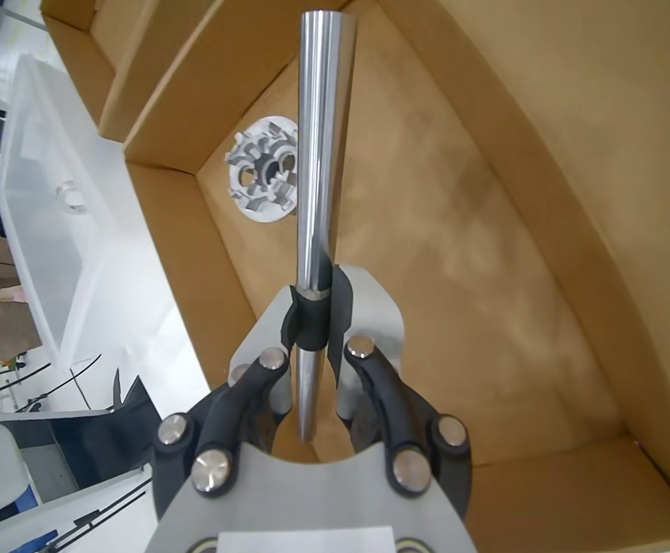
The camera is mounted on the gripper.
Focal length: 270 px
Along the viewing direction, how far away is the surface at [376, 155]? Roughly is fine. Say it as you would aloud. Seventeen centimetres.
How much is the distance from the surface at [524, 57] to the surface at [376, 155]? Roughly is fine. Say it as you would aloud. Ten centimetres.
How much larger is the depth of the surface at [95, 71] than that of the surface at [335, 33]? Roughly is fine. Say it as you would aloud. Twenty centimetres.
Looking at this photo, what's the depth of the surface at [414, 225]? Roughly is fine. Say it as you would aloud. Sixteen centimetres.
